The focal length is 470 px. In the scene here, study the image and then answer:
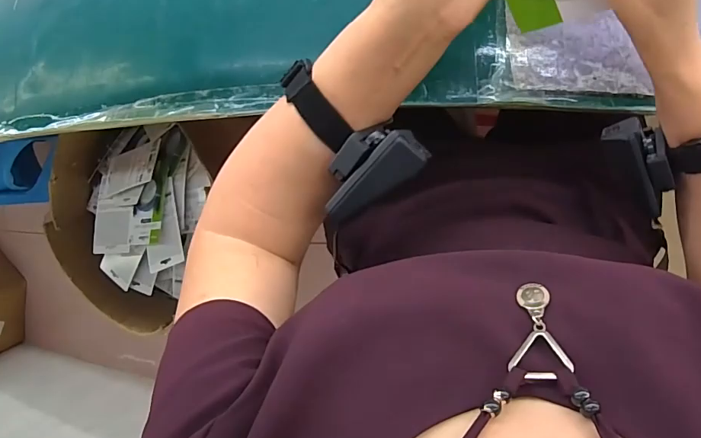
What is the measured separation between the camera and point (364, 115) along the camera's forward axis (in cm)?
29.2

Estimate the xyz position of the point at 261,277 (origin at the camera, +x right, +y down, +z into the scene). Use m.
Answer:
(-0.061, 0.039, 0.311)

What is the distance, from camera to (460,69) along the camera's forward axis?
13.46 inches

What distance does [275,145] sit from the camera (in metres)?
0.303

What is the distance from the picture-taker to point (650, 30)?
206mm

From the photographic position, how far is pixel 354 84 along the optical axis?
275 millimetres

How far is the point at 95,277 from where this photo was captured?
3.139 feet

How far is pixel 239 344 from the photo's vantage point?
0.803 ft

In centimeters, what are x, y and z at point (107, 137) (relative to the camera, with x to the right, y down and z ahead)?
(-57.4, -17.6, 97.1)

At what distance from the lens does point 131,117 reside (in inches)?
17.02

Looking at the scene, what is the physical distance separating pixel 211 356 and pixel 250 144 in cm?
14.6

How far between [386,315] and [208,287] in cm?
12.9

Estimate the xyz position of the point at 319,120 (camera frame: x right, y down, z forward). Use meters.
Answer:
(-0.021, -0.062, 0.295)

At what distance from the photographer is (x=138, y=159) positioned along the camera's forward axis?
905 millimetres
